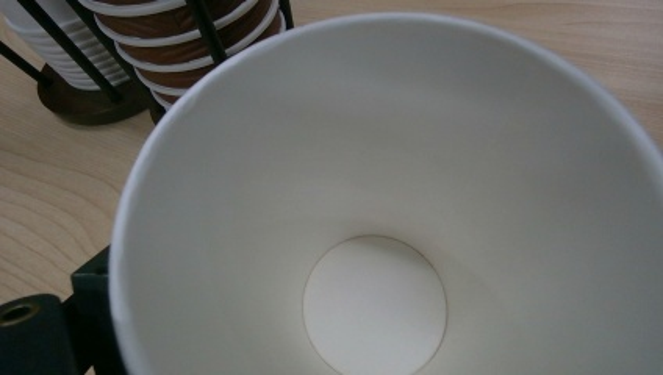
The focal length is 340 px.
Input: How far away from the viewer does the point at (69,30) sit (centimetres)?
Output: 19
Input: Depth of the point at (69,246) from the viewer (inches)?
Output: 7
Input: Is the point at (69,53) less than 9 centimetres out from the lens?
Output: no
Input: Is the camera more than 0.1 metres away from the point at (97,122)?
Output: yes
